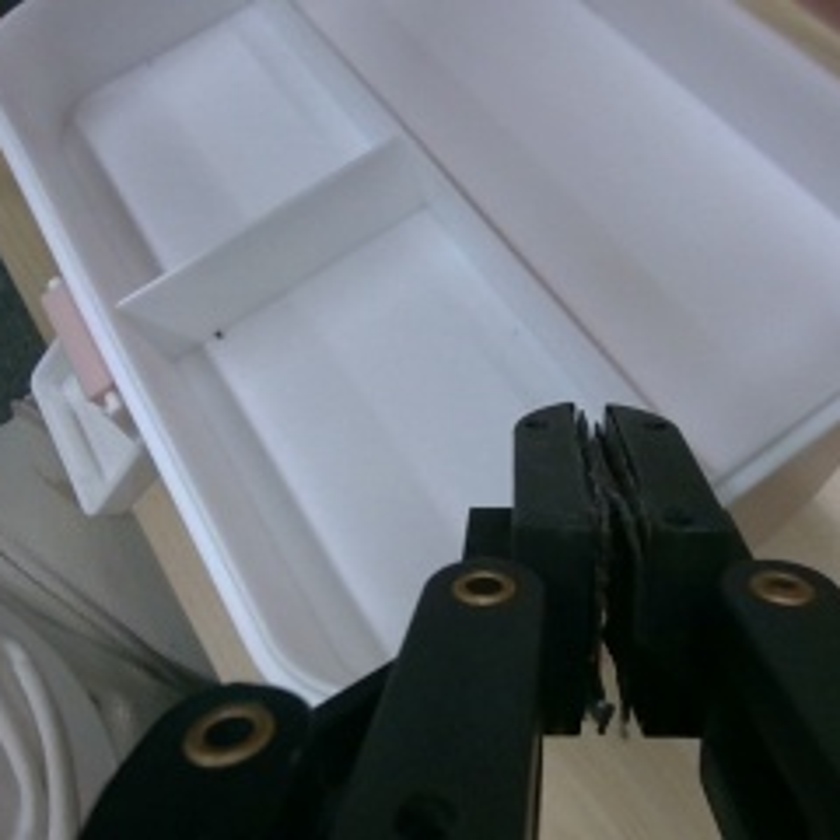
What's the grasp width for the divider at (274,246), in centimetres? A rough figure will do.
Roughly 2cm.
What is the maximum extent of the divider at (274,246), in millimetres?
Roughly 69mm.
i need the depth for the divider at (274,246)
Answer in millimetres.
Roughly 178mm.
